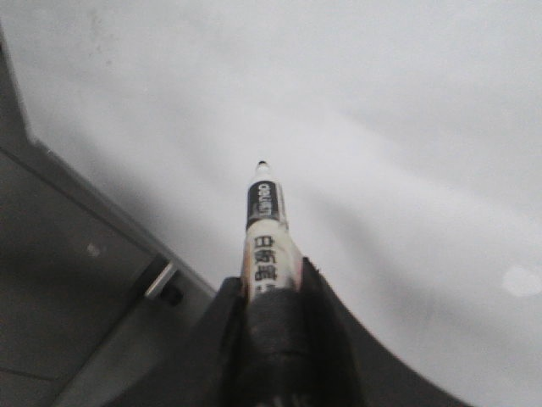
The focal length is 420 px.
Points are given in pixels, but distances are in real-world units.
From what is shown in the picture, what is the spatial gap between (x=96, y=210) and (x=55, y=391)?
591 mm

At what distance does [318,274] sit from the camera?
0.361ft

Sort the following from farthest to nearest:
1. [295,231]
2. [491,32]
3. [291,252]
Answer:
[295,231] → [491,32] → [291,252]

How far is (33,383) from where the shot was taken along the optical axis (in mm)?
1154

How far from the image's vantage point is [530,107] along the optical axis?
7.40 inches

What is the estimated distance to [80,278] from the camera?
3.685ft

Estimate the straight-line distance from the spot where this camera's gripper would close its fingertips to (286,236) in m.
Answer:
0.026

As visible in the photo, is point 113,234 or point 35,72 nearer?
point 35,72

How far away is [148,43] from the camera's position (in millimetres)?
386

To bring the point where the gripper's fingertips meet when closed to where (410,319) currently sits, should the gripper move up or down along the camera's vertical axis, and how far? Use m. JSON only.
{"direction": "down", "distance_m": 0.056}

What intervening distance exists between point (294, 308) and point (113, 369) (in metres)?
1.385

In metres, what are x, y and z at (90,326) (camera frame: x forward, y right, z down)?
(1.239, -0.525, 0.392)

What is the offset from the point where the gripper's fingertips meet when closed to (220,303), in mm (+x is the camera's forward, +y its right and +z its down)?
(-20, -14, -7)

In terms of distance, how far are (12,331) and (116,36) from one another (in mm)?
918

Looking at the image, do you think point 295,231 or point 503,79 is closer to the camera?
point 503,79

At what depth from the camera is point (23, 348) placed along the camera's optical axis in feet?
3.536

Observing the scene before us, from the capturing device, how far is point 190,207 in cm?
46.1

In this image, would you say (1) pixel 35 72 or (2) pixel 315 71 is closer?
(2) pixel 315 71

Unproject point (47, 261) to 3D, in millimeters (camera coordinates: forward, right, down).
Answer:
(1023, -536, 165)

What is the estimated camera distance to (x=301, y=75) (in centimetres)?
27.7

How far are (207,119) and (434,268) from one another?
0.735ft

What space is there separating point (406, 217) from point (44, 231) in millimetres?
942

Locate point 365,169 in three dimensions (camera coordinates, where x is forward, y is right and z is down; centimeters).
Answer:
(26.9, 6.3, -1.6)

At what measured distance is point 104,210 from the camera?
108.5 centimetres

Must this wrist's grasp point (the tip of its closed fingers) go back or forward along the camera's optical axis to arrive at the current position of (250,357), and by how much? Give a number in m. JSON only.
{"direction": "back", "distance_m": 0.041}

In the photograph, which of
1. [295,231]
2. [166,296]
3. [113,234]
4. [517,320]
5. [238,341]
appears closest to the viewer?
[238,341]
